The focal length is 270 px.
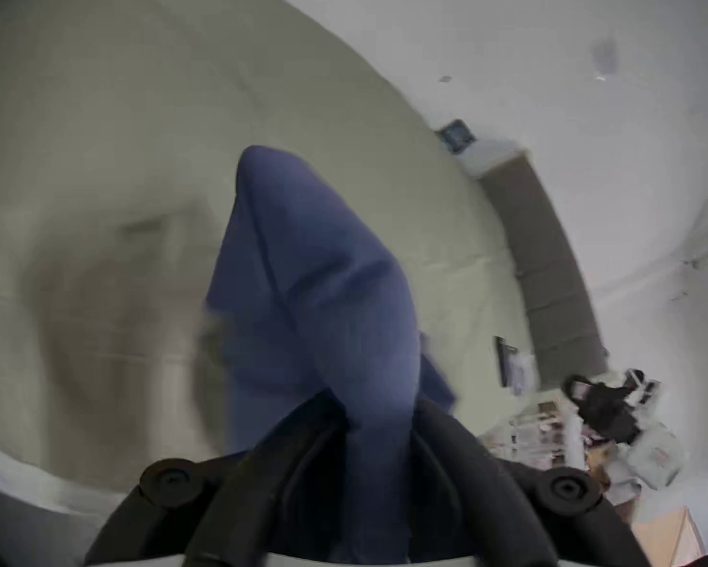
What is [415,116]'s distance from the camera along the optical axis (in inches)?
39.08

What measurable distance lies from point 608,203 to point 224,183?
8.451 ft

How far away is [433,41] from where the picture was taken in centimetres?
72.7

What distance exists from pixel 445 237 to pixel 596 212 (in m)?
2.054

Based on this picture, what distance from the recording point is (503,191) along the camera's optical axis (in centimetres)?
114.4

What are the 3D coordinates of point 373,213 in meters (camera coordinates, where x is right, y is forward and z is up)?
(0.034, 0.460, 0.122)

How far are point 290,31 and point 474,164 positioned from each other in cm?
116.2

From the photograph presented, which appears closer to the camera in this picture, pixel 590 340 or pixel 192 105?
pixel 192 105

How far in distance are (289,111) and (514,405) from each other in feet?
3.019

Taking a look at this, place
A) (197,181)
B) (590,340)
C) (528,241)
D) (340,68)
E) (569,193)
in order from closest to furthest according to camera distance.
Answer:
(197,181) < (340,68) < (590,340) < (528,241) < (569,193)

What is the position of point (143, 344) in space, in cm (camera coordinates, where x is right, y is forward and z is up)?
(-16.5, 17.1, -5.0)

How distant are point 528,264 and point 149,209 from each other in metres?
1.189

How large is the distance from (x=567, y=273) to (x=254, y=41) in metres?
1.232

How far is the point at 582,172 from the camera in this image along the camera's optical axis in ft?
4.129

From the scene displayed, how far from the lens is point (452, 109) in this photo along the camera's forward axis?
1012 mm

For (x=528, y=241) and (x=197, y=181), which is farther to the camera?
(x=528, y=241)

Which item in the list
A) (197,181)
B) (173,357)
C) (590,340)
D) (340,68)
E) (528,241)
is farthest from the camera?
(528,241)

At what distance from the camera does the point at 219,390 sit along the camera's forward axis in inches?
8.03

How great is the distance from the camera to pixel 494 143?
1168 mm

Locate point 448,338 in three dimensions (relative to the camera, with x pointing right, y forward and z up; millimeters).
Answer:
(185, 512, -111)

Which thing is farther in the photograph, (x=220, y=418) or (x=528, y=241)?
(x=528, y=241)

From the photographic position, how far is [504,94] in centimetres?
90.6

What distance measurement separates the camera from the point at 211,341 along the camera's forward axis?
21.4 centimetres
